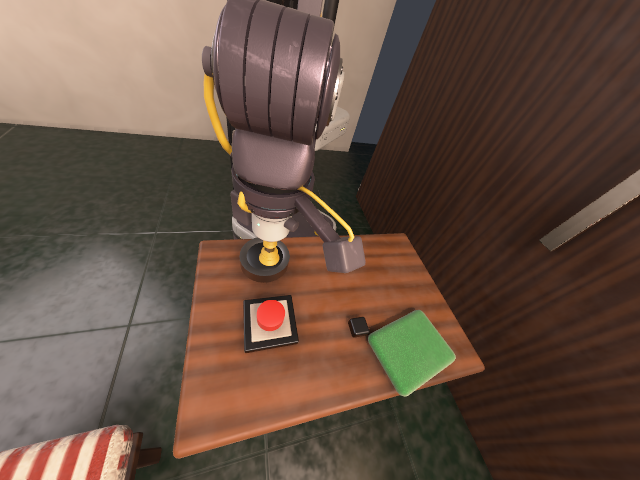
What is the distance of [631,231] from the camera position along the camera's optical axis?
61.3 cm

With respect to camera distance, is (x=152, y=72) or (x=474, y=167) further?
(x=152, y=72)

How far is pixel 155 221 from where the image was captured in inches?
59.82

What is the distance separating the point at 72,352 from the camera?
99.1 centimetres

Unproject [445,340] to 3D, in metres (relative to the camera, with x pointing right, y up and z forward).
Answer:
(0.284, -0.228, 0.515)

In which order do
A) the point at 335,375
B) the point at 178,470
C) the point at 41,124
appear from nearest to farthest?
the point at 335,375 < the point at 178,470 < the point at 41,124

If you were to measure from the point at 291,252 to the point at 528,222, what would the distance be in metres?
0.883

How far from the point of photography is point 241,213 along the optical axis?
0.760 feet

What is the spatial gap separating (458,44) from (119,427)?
1.865 metres

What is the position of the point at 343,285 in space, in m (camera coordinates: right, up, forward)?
(0.057, -0.111, 0.553)

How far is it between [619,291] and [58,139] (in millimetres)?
3327

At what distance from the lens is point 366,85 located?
221.7 cm

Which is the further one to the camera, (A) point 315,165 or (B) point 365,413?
(A) point 315,165

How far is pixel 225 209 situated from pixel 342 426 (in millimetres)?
1514

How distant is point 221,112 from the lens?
6.947ft

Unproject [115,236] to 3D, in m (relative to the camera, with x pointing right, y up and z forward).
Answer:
(-1.249, 0.021, 1.389)

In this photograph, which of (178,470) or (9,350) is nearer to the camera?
(178,470)

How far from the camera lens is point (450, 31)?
3.658ft

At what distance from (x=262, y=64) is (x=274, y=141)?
48mm

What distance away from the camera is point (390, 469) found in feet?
3.143

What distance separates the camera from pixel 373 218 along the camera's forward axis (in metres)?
1.867

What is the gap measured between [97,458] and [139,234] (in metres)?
1.246

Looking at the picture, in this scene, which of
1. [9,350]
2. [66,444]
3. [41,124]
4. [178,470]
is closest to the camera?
[66,444]
